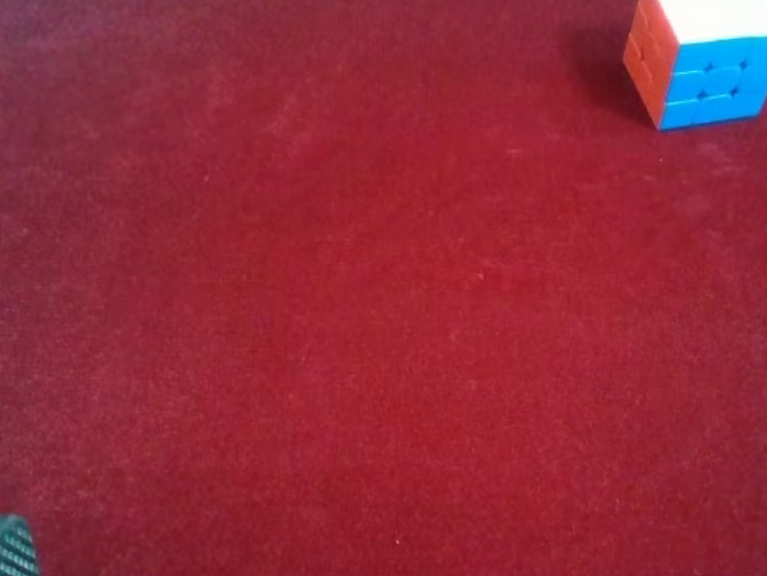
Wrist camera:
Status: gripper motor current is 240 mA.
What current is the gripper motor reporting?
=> The gripper motor is reporting 240 mA.
What is the projected distance from the fingertips to the puzzle cube located at (709, 44) along the approach direction? Answer in a sentence.
=> Looking down the gripper's axis, the fingertips are behind the puzzle cube located at (709, 44) by 375mm.
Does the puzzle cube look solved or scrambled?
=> It looks solved, as each side I can see is a single colour.
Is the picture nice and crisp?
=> No, it's a bit soft and grainy.
Is the gripper to the left of the puzzle cube located at (709, 44) in the image?
=> Yes.
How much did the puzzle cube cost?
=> I can't tell its price from the photo.
